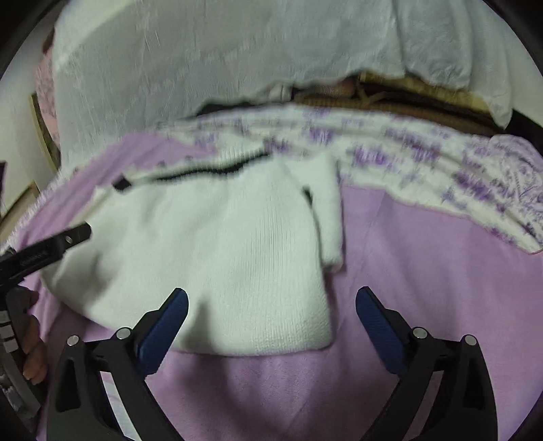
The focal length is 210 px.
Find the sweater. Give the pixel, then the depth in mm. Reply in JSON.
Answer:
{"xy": [221, 257], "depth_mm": 151}

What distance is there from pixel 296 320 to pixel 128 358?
89 millimetres

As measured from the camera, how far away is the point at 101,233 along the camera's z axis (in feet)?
0.622

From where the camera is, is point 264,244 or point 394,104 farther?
point 394,104

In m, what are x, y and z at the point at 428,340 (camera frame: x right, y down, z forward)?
(0.057, 0.041, 0.054)

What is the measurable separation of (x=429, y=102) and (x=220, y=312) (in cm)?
63.6

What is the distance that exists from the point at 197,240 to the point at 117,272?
0.086m

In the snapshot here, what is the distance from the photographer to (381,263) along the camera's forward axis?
0.136 meters

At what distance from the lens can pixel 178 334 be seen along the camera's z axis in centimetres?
11.0

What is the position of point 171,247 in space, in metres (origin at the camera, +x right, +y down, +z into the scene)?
(-0.086, 0.014, 0.161)

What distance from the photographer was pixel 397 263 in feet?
0.436

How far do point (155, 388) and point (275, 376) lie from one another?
75 millimetres

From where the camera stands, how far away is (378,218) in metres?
0.168

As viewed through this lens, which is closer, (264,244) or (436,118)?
(264,244)

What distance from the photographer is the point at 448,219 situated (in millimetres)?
152

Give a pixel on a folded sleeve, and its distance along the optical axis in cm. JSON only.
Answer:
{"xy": [327, 217], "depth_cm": 17.0}

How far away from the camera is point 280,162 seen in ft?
0.790

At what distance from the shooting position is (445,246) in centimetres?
13.4

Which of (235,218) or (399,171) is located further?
(399,171)
